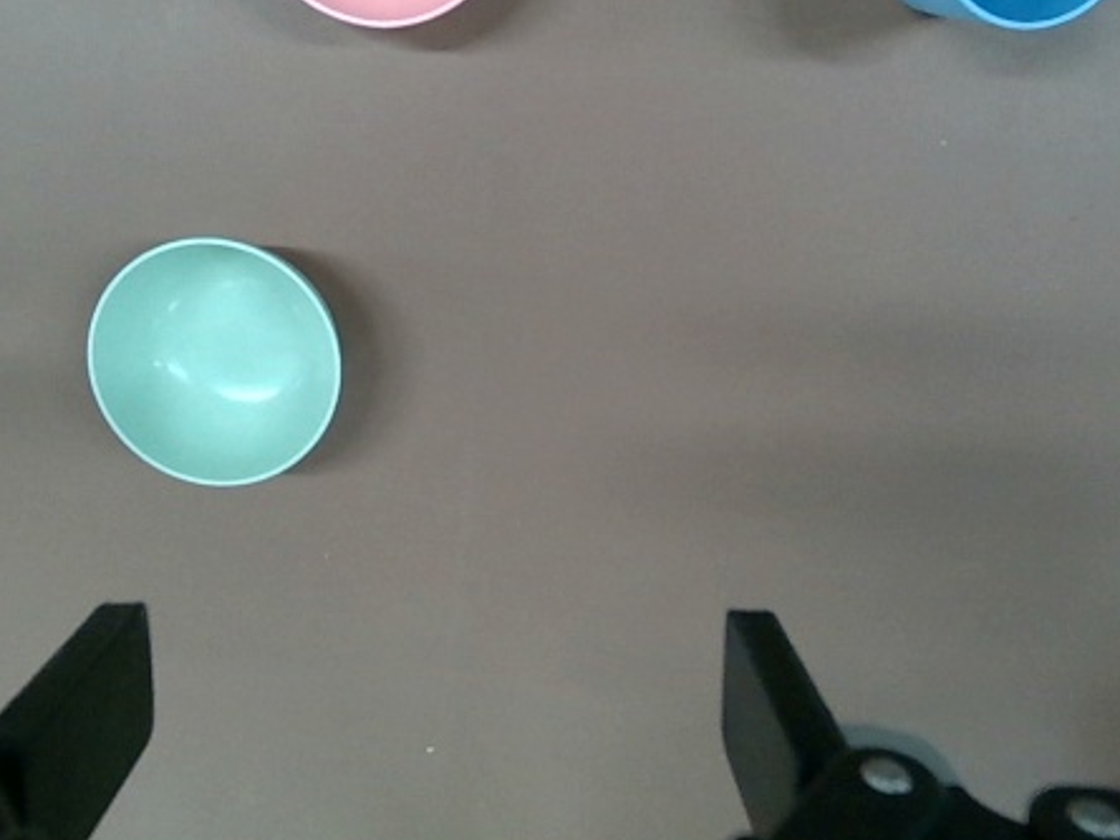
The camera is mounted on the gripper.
**What depth does the camera see the green bowl at in metres?**
Looking through the camera, the green bowl is about 0.563 m away.

**Do you know how wide the green bowl is in metres?**
Side to side, the width of the green bowl is about 0.134 m.

